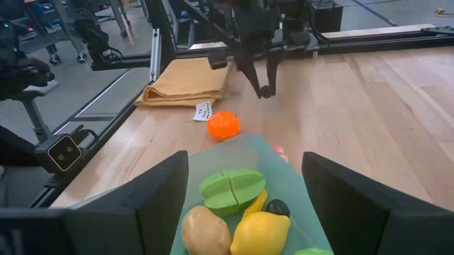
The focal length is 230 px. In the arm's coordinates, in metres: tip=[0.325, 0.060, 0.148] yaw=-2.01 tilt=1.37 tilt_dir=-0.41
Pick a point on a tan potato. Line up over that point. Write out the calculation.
Tan potato: at (206, 233)
Where the gripper would land: below the picture
Gap right in the picture ~ -0.047 m
Gap up in the picture ~ 0.042 m
Picture right, in the arm's axes = (cos(yaw), sin(yaw)) = (cos(-2.01), sin(-2.01)) = (-0.425, -0.905)
Picture up, in the arm's axes = (-sin(yaw), cos(yaw)) = (0.905, -0.425)
Move = gap right * picture right + gap up * picture up = -0.047 * (-0.425, -0.905) + 0.042 * (0.905, -0.425) = (0.058, 0.025) m
Target = tip + move = (0.325, 0.060) + (0.058, 0.025) = (0.383, 0.085) m
Length of the move = sqrt(0.058**2 + 0.025**2) = 0.063 m
Lined up already (within 0.02 m)? 0.063 >= 0.02, so no
